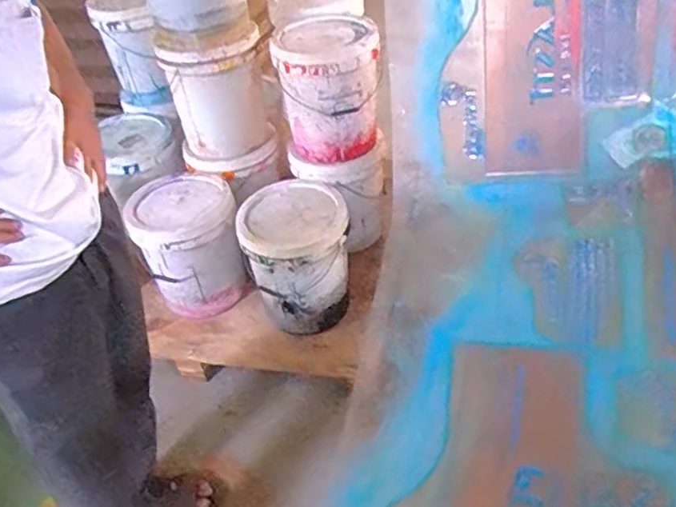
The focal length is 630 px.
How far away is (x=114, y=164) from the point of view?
2.048m

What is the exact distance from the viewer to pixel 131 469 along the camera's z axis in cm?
135.1

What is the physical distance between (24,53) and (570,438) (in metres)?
0.890

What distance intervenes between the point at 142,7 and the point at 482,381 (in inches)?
68.19

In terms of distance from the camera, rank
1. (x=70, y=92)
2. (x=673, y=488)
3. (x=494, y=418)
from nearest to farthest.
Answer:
1. (x=673, y=488)
2. (x=494, y=418)
3. (x=70, y=92)

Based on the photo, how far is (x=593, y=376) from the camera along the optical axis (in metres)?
0.700

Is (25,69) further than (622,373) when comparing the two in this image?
Yes

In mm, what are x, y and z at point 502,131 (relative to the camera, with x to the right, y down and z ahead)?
(232, -172, 879)

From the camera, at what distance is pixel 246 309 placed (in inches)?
74.15

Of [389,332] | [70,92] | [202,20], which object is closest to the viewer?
[389,332]

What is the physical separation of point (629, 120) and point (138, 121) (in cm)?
173.0

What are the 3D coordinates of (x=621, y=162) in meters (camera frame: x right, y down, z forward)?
(0.379, -0.121, 0.827)

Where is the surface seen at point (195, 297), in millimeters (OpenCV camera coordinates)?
(-414, 127, 1841)

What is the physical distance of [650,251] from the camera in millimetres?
764

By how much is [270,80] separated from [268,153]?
36.4cm

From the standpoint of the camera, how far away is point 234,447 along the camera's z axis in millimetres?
1747

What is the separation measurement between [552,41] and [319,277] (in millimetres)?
951

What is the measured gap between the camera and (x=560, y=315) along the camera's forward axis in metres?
0.750

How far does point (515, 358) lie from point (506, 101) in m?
0.369

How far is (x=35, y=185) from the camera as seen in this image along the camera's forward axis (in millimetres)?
934

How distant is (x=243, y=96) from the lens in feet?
5.996

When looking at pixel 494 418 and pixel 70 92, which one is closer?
pixel 494 418

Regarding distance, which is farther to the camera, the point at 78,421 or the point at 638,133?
the point at 78,421
